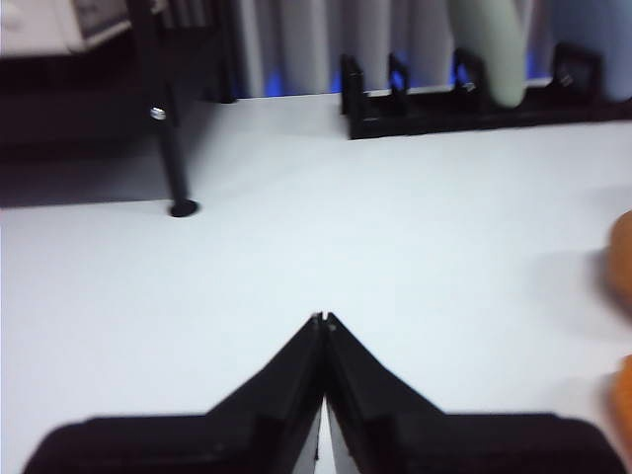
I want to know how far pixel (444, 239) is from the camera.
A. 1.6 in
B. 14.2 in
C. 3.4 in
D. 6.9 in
B
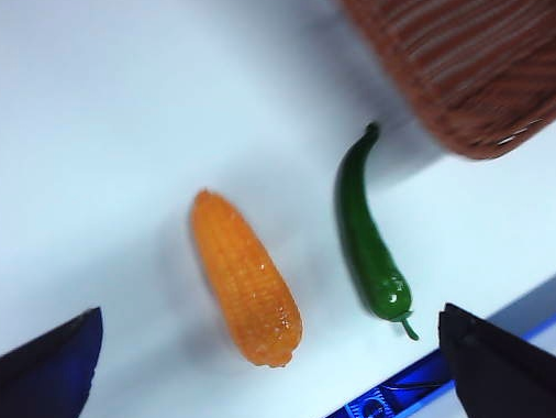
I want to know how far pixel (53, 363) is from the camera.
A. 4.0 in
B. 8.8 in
A
